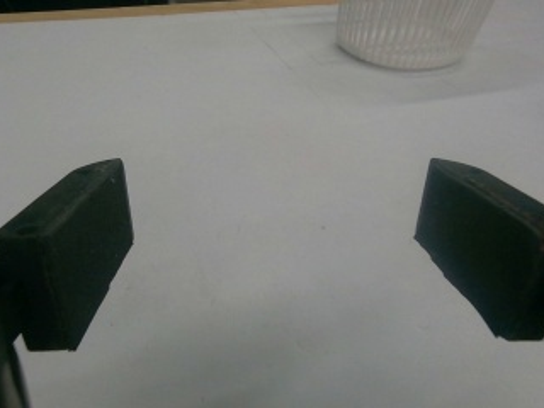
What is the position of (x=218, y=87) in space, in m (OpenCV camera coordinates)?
(-0.041, -0.089, 0.280)

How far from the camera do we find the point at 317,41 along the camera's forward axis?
36.2cm

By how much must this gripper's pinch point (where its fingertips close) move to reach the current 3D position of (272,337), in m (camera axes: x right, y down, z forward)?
(-0.001, 0.056, 0.033)

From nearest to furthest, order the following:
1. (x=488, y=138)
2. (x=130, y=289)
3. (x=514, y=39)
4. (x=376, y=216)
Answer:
(x=130, y=289), (x=376, y=216), (x=488, y=138), (x=514, y=39)

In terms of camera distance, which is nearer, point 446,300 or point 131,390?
point 131,390

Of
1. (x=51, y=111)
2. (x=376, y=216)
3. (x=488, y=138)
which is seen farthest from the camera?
(x=488, y=138)

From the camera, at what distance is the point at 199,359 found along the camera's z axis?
132 millimetres

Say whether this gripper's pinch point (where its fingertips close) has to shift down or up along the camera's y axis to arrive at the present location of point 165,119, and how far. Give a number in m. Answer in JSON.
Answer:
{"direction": "up", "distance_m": 0.051}

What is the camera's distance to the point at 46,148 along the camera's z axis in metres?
0.210

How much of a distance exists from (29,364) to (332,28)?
0.393 m

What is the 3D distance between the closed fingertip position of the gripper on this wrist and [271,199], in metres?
0.088

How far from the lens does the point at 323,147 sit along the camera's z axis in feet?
0.772

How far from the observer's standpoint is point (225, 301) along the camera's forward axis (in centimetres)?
15.0

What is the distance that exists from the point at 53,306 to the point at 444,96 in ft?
1.024

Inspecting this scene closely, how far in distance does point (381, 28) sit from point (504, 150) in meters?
0.136

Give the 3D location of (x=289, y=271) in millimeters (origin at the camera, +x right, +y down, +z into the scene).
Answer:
(8, 30, 164)

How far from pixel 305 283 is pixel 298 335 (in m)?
0.025

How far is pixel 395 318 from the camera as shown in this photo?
0.152m

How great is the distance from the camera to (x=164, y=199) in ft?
0.618

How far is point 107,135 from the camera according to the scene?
0.225m

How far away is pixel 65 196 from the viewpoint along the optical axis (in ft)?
0.253

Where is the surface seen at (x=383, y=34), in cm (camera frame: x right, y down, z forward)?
(9.1, -13.9, 30.5)

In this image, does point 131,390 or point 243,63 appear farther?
point 243,63

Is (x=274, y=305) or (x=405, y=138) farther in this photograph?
(x=405, y=138)

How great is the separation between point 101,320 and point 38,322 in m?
0.076

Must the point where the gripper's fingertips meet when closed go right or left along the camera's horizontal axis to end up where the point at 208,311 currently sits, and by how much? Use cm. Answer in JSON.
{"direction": "left", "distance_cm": 2.6}

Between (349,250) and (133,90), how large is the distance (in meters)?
0.196
